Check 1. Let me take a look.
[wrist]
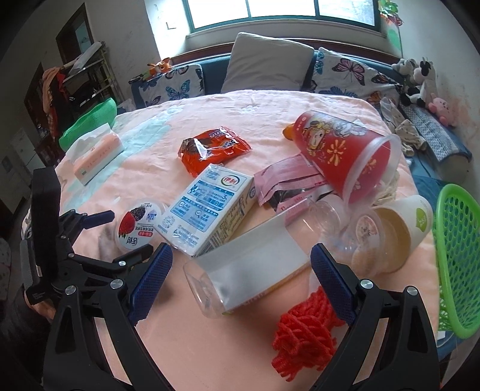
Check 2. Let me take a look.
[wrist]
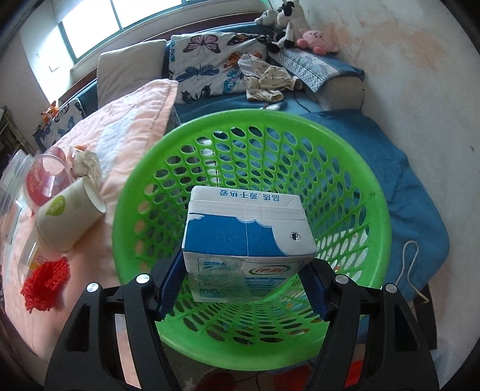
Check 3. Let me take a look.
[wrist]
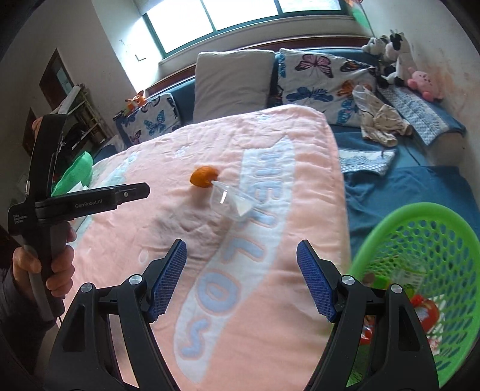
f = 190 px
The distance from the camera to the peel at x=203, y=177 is 30.2 cm.
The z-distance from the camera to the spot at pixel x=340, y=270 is 16.1 cm.
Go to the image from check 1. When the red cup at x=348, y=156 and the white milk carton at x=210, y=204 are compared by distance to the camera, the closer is the red cup.
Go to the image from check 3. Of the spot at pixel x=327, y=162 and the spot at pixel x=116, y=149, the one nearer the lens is the spot at pixel x=327, y=162.
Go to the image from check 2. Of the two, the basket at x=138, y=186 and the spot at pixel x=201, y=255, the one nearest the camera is the spot at pixel x=201, y=255.
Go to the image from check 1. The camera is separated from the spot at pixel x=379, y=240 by 11.2 cm.
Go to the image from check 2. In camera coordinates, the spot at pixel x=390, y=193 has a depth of 43.6 cm.
